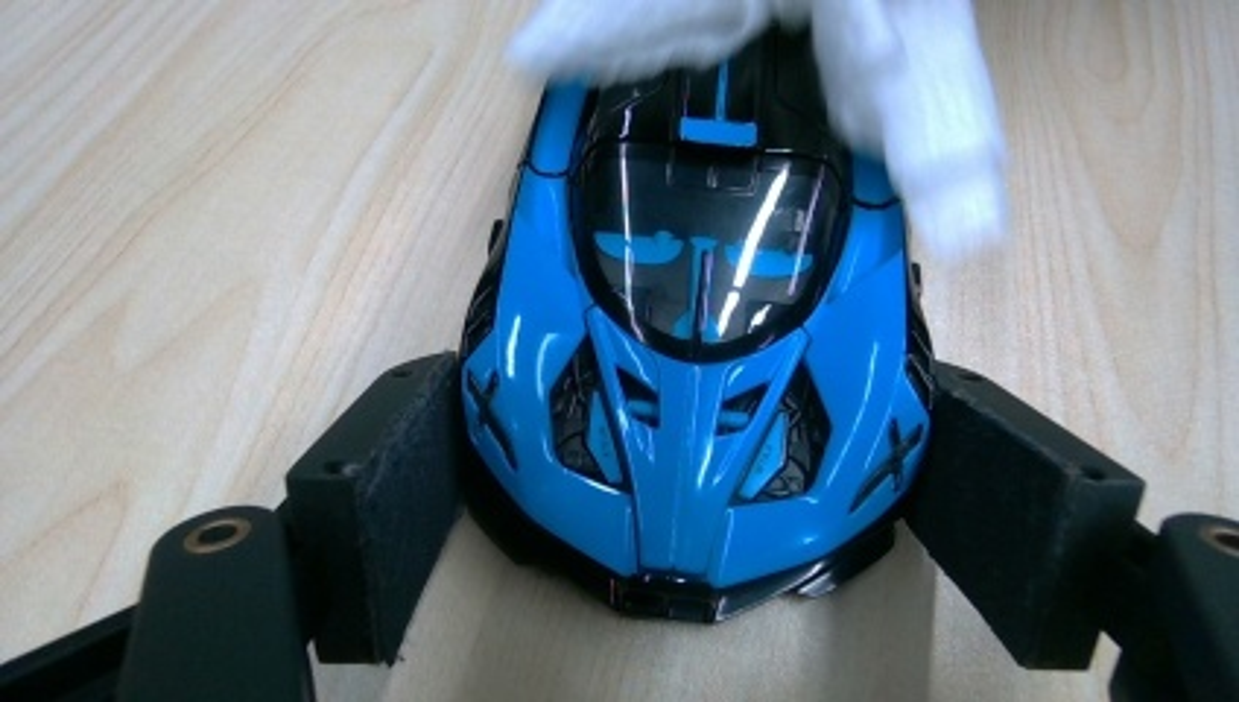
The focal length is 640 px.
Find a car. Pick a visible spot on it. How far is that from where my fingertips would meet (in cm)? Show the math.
Where the fingertips would meet: at (673, 393), depth ≈ 11.4 cm
Car: at (699, 355), depth ≈ 7.9 cm
Forward = object depth - fingertip depth = 7.9 - 11.4 = -3.5 cm
Right of the fingertips ≈ 0.0 cm
Down from the fingertips ≈ -0.7 cm
Straight-line distance = √(forward² + right² + down²) = √((-3.5)² + 0.0² + (-0.7)²) = 3.6 cm
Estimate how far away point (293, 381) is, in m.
0.114
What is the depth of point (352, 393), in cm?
11.3
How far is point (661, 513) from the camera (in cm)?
7.4
